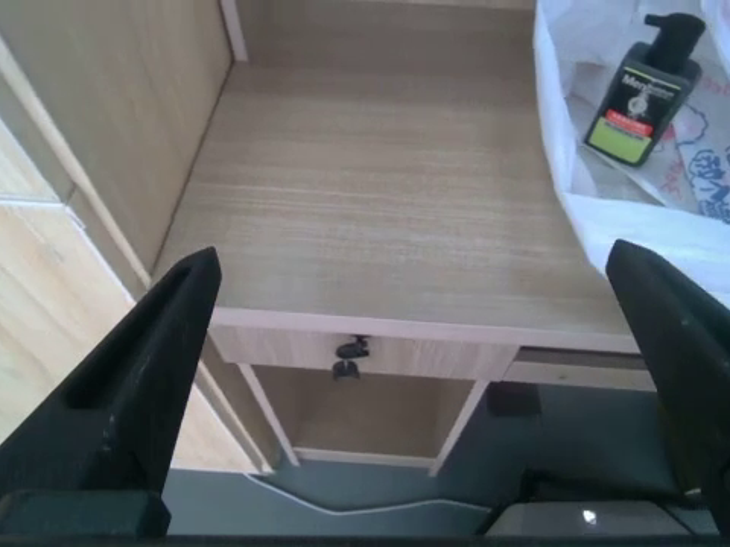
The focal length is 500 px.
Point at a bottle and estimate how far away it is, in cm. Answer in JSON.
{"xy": [657, 76], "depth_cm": 40.6}
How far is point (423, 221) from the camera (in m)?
0.433
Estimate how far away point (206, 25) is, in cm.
47.5
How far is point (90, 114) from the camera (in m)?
0.306
